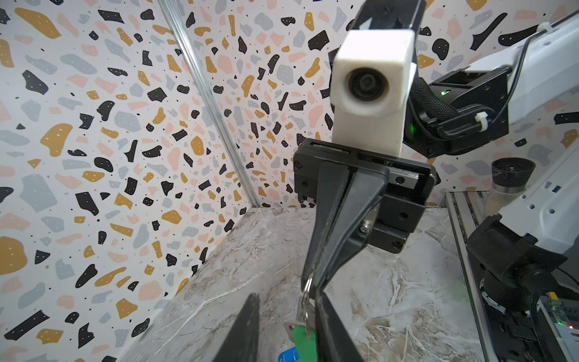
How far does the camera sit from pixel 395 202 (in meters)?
0.15

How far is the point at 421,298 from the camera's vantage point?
40.0cm

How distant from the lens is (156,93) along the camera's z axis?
0.63 m

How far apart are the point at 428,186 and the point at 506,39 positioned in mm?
531

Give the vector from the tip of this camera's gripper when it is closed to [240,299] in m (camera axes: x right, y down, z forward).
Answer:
(-0.118, 0.218, 0.443)

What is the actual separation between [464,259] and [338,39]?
1.879 ft

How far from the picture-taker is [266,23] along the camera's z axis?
583mm

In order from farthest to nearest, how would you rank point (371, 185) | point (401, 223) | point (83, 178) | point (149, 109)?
point (149, 109) → point (83, 178) → point (401, 223) → point (371, 185)

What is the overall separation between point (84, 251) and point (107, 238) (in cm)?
4.8

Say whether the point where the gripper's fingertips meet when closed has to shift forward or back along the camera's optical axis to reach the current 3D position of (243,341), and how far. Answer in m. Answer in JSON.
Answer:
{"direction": "back", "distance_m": 0.028}

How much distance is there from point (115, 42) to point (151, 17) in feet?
0.52

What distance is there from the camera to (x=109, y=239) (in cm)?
52.2

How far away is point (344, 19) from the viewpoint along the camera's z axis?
0.51 m

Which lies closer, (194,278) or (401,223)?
(401,223)

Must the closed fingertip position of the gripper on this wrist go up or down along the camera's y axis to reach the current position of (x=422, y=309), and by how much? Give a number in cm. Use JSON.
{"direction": "down", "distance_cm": 16.0}

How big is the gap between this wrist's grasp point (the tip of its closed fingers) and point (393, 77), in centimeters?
11.3

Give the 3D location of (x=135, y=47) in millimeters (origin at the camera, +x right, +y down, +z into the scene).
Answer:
(-437, -392, 590)

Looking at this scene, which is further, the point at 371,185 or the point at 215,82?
the point at 215,82

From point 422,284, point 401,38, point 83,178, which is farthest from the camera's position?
point 83,178

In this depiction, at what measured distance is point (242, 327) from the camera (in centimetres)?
7.2

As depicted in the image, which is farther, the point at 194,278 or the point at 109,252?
the point at 194,278

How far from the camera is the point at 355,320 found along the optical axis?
40.6 centimetres

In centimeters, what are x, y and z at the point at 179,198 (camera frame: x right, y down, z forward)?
(-35.6, 2.6, 68.2)

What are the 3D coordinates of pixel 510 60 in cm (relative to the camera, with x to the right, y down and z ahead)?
(20.8, -11.3, 18.7)

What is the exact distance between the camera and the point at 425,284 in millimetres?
419

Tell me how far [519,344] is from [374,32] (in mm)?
468

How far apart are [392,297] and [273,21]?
720 mm
